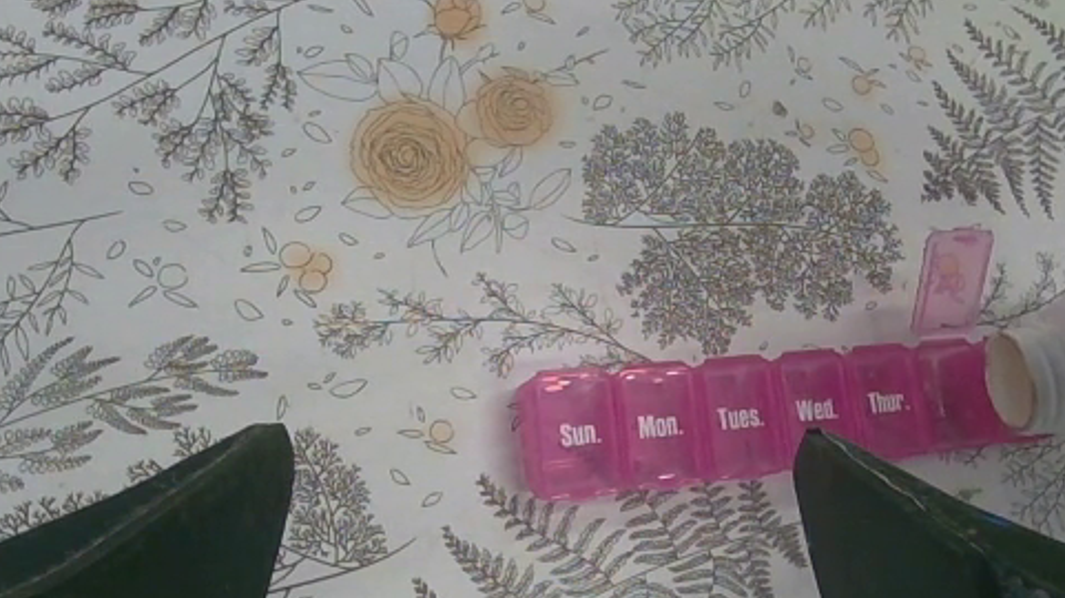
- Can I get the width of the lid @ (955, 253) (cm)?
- 2.5 cm
